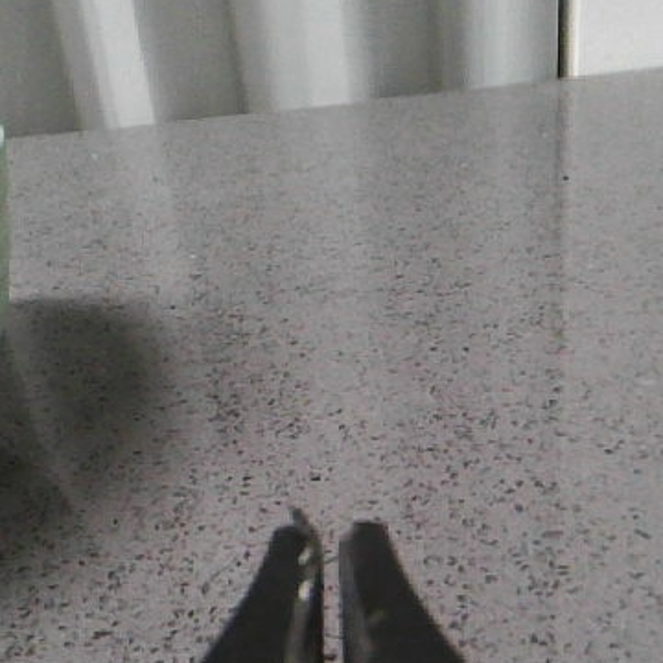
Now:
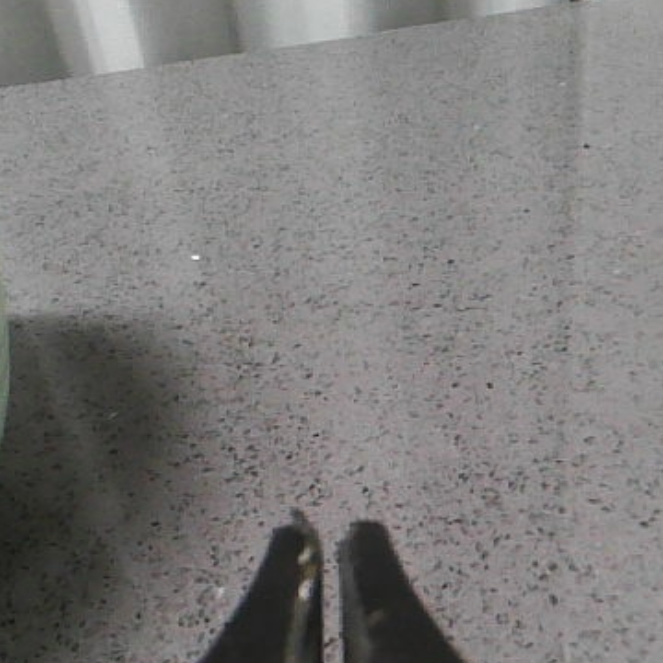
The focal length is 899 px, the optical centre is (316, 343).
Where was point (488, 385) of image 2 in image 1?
[465, 349]
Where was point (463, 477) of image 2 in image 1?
[439, 418]
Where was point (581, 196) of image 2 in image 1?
[559, 213]
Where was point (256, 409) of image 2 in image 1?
[242, 367]
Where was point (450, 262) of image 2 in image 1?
[433, 260]
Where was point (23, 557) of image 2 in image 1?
[6, 477]
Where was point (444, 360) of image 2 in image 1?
[424, 330]
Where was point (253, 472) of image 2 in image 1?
[235, 413]
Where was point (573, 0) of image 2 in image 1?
[558, 77]
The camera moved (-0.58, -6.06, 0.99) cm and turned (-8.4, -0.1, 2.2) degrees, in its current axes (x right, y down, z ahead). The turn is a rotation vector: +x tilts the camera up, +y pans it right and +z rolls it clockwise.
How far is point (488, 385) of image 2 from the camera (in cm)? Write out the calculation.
Match in image 1: (465, 349)
Lens distortion: small
Corrected for the turn = (465, 349) rotated by (8.4, 0.1, -2.2) degrees = (466, 211)
Parallax in y = 211 - 385 = -174 px
Pixels from centre = 211 - 343 = -132 px
Depth = (focal length · move down - pixels from centre · move ahead) / parallax = (899 · (-6.06) - (-132) · 0.99) / (-174) = (-5447.94 - (-130.68)) / (-174) = -5317.26 / (-174) = 30.6 cm
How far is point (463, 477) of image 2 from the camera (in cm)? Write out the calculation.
Match in image 1: (439, 418)
Lens distortion: small
Corrected for the turn = (439, 418) rotated by (8.4, 0.1, -2.2) degrees = (441, 281)
Parallax in y = 281 - 477 = -196 px
Pixels from centre = 281 - 343 = -62 px
Depth = (focal length · move down - pixels from centre · move ahead) / parallax = (899 · (-6.06) - (-62) · 0.99) / (-196) = (-5447.94 - (-61.38)) / (-196) = -5386.56 / (-196) = 27.5 cm
